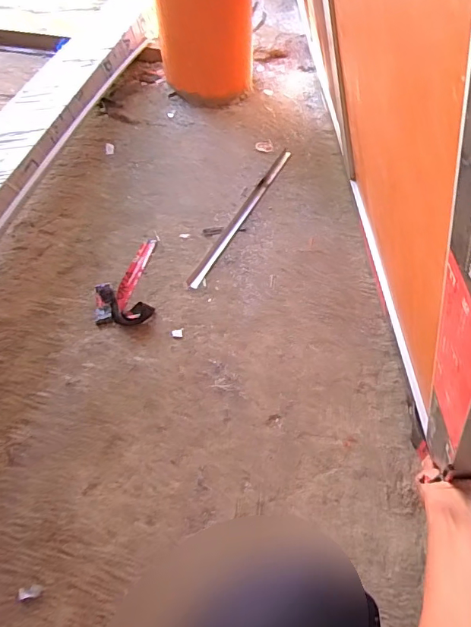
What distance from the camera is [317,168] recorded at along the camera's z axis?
45.24 inches

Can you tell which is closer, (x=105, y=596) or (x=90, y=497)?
(x=105, y=596)

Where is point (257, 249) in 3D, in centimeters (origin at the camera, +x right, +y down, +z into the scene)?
(5.2, -14.9, 100.3)

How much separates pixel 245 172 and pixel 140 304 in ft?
1.538

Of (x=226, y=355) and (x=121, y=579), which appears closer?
(x=121, y=579)

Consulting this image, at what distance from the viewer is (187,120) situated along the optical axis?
1.283 meters

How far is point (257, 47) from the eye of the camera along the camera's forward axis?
147.2 cm

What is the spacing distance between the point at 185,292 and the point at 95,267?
20.2cm

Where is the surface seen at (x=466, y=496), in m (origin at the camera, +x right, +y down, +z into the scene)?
(0.277, 0.216, 0.533)

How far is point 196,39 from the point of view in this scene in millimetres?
1169

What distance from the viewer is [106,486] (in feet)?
2.408

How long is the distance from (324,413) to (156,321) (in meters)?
0.362

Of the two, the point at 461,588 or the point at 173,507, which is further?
the point at 173,507

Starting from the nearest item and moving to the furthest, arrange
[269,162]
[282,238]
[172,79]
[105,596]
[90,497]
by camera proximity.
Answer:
[105,596]
[90,497]
[282,238]
[269,162]
[172,79]

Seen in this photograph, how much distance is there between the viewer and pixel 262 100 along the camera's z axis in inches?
52.86

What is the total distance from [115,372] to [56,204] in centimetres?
49.2

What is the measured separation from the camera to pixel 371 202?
829 mm

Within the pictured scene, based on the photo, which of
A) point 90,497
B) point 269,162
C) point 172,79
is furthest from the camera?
point 172,79

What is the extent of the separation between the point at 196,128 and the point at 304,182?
37.3cm

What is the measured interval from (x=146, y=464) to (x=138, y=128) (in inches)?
36.30

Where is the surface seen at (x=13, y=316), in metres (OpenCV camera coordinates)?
(-0.406, -0.002, 0.897)

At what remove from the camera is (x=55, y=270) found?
0.983 meters

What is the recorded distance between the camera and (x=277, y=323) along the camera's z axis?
0.887m
